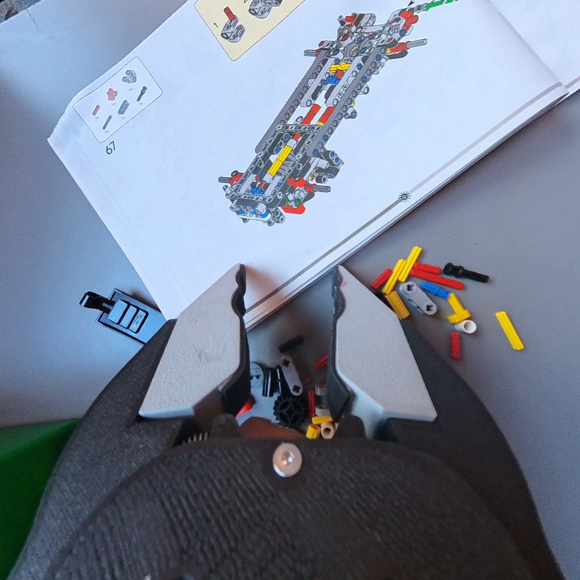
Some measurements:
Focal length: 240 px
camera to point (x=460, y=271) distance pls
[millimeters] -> 144mm.
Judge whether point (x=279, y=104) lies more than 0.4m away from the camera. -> No.
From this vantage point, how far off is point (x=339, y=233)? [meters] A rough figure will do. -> 0.15m.
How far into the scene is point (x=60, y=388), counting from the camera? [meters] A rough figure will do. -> 0.16m.
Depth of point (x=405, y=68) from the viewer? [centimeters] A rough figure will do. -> 15cm.
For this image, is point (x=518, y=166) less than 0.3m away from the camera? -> Yes.
